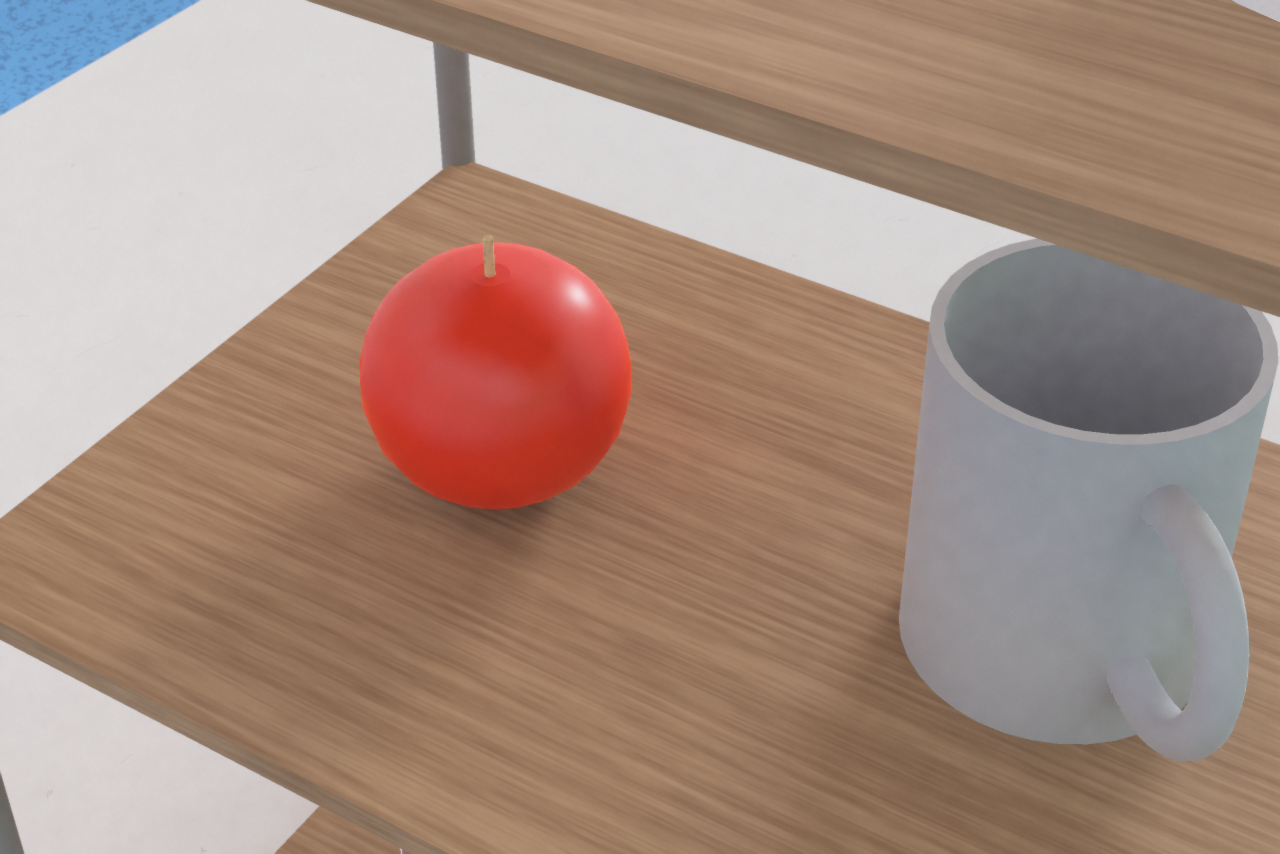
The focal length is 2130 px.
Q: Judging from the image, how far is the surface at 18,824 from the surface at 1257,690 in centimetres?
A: about 43 cm
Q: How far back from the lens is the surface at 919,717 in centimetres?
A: about 47 cm
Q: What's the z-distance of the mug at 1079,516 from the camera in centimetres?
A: about 42 cm
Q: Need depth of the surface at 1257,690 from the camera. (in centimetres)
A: about 48 cm
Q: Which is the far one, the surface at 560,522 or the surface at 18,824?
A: the surface at 18,824
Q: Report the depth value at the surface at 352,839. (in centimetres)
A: about 70 cm
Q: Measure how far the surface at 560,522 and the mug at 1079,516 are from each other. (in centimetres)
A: about 14 cm
